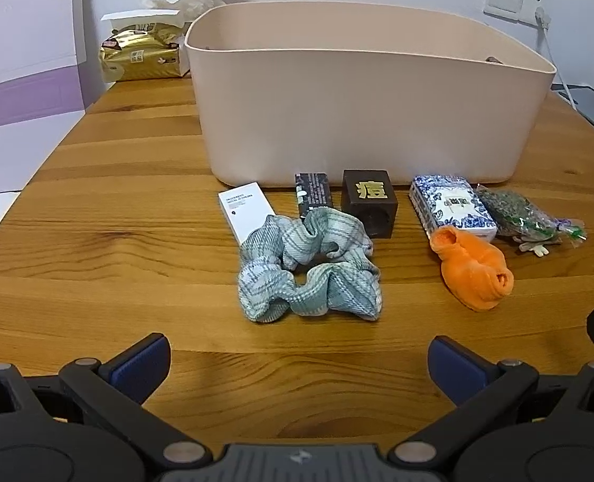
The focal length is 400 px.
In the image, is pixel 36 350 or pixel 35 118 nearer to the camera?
pixel 36 350

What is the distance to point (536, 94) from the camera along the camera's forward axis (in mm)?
252

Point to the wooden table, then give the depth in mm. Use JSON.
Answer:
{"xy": [115, 242], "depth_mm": 268}

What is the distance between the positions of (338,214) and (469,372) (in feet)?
0.418

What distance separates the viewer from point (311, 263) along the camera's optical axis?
229mm

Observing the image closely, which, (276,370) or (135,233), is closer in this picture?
(276,370)

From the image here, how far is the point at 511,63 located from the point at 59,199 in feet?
1.454

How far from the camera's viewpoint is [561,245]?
0.890ft

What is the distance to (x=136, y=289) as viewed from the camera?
0.237m

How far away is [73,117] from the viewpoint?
0.652 meters

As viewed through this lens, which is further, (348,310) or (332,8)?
(332,8)

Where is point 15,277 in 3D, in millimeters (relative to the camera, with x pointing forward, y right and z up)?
(239, -210, -27)

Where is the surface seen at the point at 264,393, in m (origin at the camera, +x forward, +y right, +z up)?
(0.189, -0.017, -0.077)

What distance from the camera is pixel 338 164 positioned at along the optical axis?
0.287 meters

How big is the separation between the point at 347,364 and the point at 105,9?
2.554 feet

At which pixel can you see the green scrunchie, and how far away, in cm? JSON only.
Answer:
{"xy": [308, 277], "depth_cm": 20.5}

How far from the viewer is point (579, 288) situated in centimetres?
23.7

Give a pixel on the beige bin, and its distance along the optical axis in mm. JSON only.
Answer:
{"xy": [364, 132], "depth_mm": 266}

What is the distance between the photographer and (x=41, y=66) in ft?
1.919

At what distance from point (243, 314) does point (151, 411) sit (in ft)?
0.256
